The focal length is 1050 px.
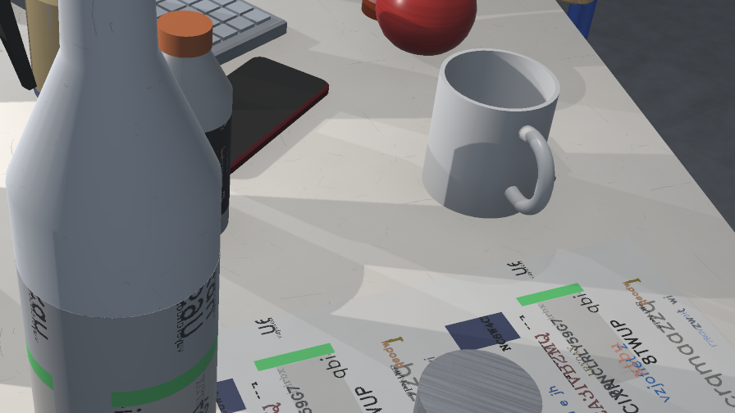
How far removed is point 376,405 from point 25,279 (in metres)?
0.229

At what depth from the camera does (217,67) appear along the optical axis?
591 millimetres

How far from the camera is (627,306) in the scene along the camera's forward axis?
637 millimetres

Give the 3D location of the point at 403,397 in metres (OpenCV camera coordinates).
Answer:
(0.019, 0.101, 0.559)

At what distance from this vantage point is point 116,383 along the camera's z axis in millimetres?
394

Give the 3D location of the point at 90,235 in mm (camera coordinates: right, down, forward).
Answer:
(-92, 10, 351)

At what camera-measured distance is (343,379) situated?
1.852 feet

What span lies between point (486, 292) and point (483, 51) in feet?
0.553

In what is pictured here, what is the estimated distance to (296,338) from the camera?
58.5 centimetres

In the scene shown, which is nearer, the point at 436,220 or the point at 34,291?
the point at 34,291

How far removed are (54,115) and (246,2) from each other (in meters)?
0.539

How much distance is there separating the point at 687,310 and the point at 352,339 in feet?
0.685

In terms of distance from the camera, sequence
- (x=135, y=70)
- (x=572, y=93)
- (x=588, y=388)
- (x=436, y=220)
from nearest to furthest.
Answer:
(x=135, y=70) → (x=588, y=388) → (x=436, y=220) → (x=572, y=93)

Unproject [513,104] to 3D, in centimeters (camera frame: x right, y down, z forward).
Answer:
(9.9, -7.0, 71.8)

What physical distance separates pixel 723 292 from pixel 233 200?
1.030 feet

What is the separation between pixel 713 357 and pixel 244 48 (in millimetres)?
421

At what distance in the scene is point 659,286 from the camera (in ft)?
2.147

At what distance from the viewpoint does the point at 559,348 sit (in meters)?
0.601

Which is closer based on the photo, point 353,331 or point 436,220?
point 353,331

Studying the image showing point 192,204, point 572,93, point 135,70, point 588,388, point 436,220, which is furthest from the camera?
point 572,93

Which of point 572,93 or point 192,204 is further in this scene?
point 572,93

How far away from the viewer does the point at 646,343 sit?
0.612m

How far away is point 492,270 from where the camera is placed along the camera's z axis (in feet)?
2.133
